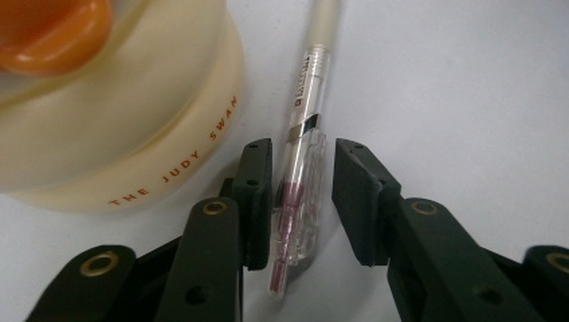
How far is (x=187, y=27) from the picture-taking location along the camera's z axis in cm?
6.3

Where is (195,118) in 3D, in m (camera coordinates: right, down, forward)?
(-0.026, -0.012, 0.086)

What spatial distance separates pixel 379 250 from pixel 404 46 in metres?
0.099

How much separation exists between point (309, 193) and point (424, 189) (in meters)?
0.046

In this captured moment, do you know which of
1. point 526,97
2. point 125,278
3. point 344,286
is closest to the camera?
point 125,278

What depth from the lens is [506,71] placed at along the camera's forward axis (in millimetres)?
124

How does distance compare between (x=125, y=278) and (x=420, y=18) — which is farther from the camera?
(x=420, y=18)

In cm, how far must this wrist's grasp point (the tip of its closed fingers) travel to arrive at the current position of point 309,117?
2.3

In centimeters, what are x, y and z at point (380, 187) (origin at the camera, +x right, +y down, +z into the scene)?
(2.3, 0.6, 6.7)

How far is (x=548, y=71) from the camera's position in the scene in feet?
0.406

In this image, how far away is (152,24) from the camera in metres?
0.056

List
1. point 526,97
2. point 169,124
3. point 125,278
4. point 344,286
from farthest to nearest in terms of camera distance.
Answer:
point 526,97 → point 344,286 → point 169,124 → point 125,278

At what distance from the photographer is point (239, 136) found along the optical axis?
0.385 feet

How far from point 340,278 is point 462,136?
74mm

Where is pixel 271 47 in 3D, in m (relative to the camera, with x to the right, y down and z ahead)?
(-0.005, -0.051, 0.131)

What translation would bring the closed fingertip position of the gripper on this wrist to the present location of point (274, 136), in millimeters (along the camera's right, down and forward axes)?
(-14, -16, 5)

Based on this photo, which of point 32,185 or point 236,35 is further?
point 236,35

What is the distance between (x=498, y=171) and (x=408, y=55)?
0.197ft

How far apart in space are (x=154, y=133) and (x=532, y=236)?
128 mm

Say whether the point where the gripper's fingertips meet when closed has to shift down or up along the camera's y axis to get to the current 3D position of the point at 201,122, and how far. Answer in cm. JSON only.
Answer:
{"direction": "up", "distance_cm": 1.8}

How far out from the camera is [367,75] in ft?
0.411

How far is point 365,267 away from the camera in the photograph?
10.0 centimetres

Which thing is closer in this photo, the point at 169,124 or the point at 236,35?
the point at 169,124

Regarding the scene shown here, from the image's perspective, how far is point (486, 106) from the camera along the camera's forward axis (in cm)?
11.9

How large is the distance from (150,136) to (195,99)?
0.058 feet

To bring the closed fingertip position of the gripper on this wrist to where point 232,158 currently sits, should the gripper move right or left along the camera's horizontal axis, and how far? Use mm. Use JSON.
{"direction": "left", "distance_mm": 30}

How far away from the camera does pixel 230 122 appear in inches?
4.00
